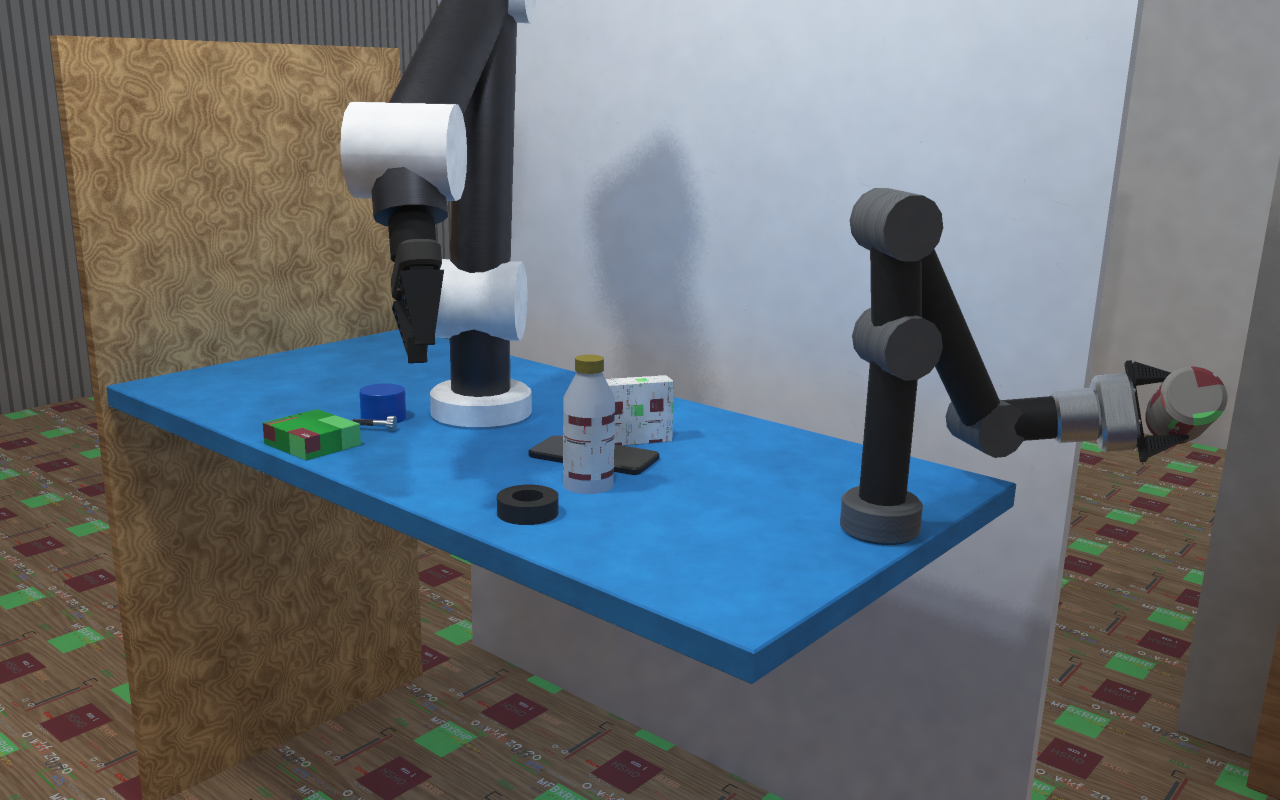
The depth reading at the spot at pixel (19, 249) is 3.5 m.
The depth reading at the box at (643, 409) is 1.3 m.
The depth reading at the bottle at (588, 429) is 1.2 m.
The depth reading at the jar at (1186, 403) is 1.1 m.
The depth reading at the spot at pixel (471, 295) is 1.3 m.
